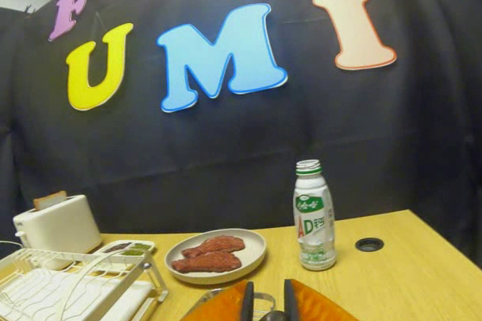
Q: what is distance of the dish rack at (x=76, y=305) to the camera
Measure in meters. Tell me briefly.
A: The dish rack at (x=76, y=305) sits about 0.295 metres away.
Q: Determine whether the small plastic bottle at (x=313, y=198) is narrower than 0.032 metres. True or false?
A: false
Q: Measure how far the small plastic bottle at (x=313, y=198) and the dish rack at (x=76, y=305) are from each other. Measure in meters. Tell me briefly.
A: My estimate is 0.453 metres.
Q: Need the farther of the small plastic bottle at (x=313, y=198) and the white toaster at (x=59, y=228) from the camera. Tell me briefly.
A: The white toaster.
